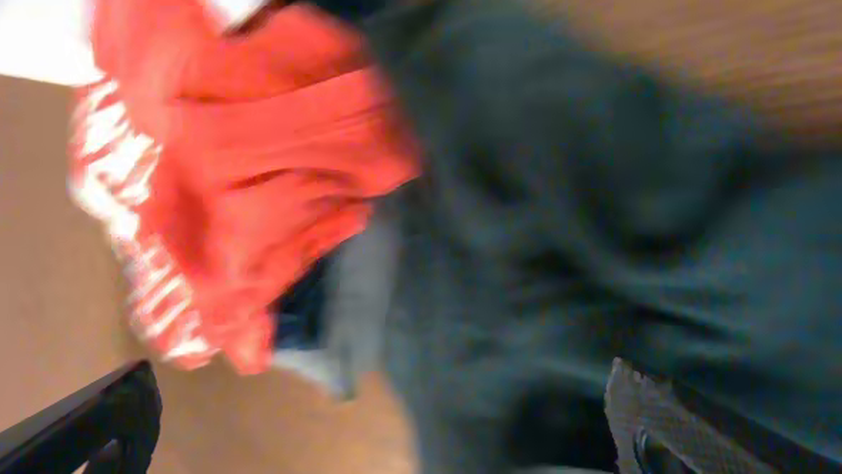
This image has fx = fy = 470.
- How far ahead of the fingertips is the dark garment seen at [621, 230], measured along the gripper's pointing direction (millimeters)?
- 65 mm
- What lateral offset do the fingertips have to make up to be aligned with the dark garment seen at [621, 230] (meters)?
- right 0.078 m
